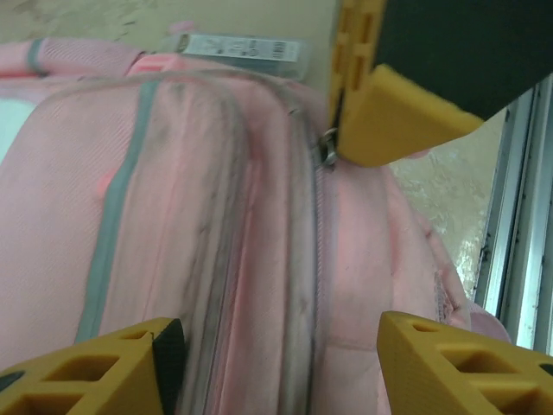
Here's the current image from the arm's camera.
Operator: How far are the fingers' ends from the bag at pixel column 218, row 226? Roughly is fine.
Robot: The fingertips are 0.04m from the bag at pixel column 218, row 226.
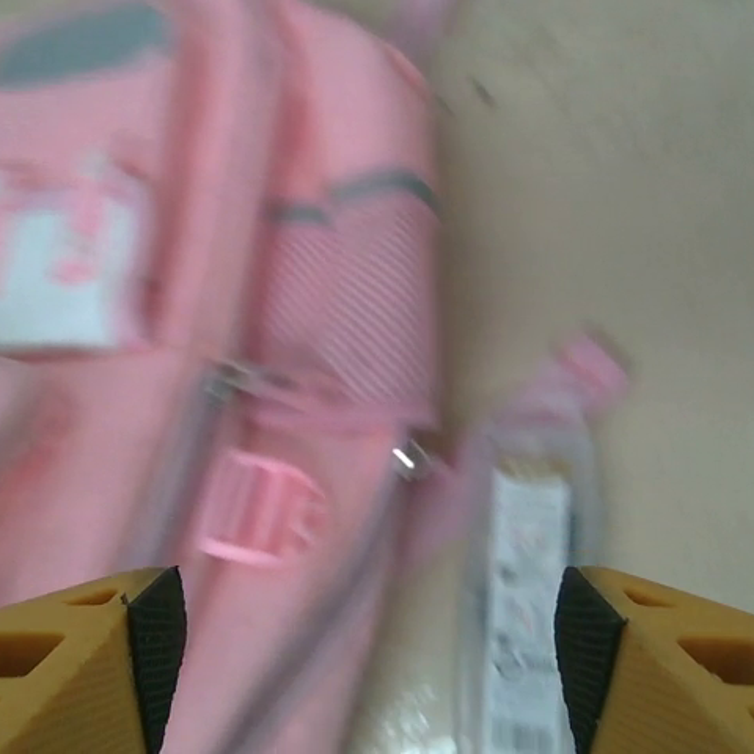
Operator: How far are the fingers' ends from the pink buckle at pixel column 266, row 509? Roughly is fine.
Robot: The fingertips are 0.11m from the pink buckle at pixel column 266, row 509.
